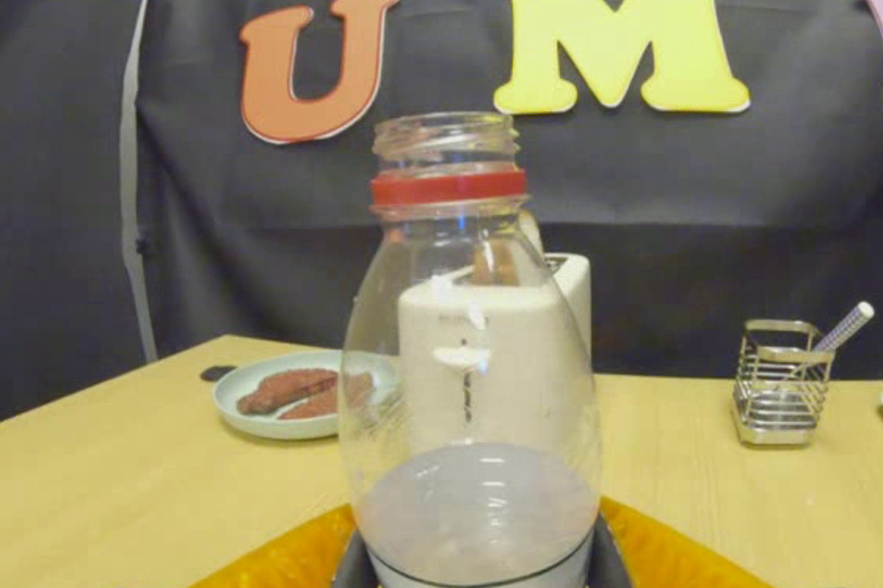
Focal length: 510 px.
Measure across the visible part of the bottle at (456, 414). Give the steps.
Actual size: about 5.9 cm
Opposite edges: (341, 414), (596, 414)
Apparent size = 596 - 341 = 255 px
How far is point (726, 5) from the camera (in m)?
0.53
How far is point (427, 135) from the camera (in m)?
0.10
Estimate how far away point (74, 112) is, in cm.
72.5
